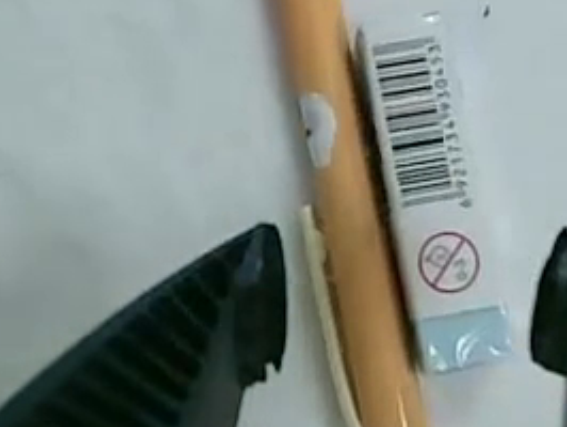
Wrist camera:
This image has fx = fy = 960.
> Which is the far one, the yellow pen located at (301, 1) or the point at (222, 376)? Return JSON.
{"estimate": "yellow pen located at (301, 1)"}
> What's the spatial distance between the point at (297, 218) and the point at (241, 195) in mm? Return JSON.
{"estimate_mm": 12}
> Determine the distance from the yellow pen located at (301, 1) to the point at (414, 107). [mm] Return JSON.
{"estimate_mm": 32}
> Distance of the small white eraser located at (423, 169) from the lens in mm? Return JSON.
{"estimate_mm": 168}
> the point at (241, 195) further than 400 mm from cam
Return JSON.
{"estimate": false}
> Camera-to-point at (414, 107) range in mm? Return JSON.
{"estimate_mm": 171}
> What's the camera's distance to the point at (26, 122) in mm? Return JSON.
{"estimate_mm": 190}
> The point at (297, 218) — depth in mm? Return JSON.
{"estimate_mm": 182}
